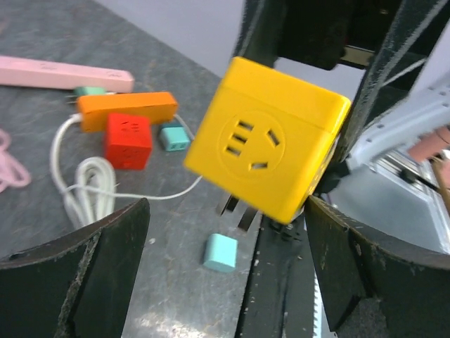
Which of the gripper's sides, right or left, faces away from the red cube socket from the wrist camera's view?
right
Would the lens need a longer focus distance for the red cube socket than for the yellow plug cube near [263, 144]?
yes
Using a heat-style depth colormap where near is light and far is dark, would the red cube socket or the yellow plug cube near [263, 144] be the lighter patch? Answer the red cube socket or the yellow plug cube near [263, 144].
the yellow plug cube
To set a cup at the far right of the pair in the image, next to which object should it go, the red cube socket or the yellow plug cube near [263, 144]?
the yellow plug cube
